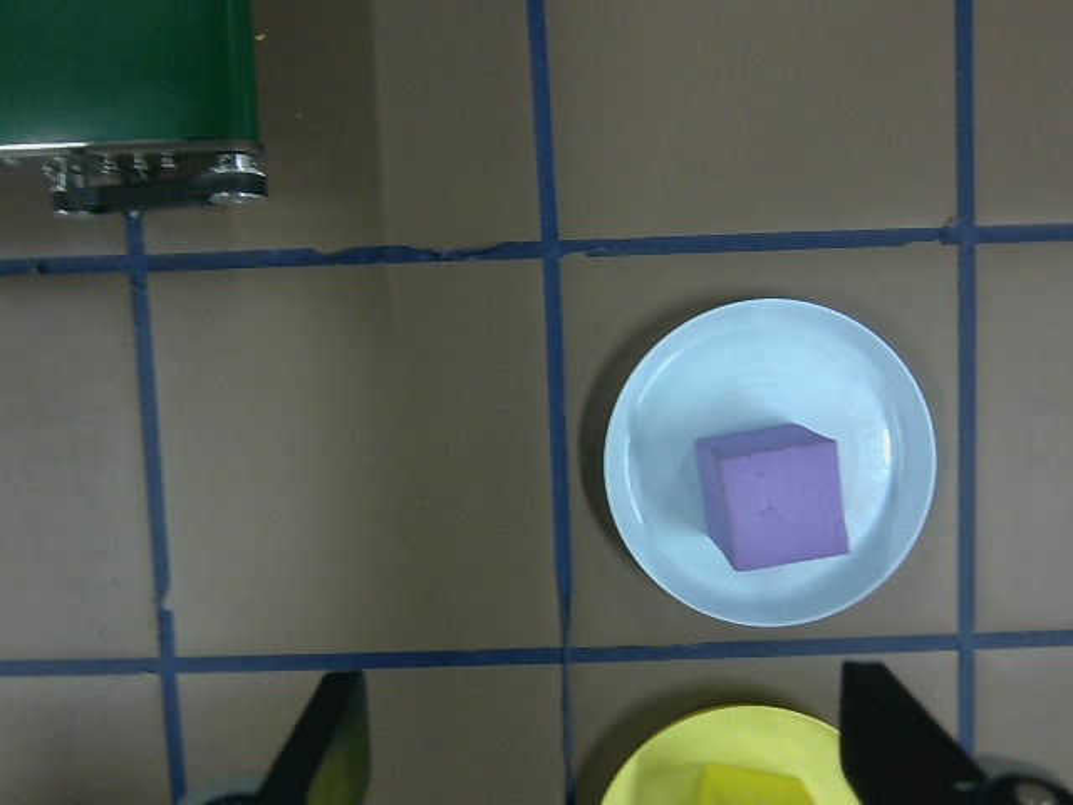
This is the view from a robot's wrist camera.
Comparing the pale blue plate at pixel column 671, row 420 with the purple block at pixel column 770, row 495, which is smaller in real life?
The purple block.
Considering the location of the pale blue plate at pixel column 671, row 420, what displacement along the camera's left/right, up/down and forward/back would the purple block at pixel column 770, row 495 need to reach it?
0.043 metres to the left, 0.038 metres up, 0.049 metres forward.
